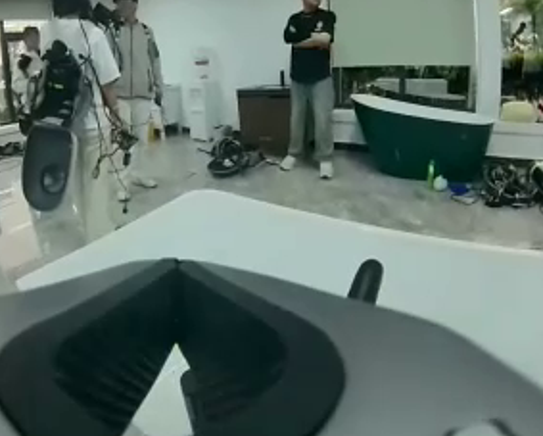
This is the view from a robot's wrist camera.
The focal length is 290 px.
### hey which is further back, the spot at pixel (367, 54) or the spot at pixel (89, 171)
the spot at pixel (367, 54)

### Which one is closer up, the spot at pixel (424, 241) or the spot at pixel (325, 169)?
the spot at pixel (424, 241)

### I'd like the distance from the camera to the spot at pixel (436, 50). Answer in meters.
2.55 metres

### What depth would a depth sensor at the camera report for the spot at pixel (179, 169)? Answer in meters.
2.71 metres

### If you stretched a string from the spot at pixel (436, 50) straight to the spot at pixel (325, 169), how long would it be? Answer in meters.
1.66 metres

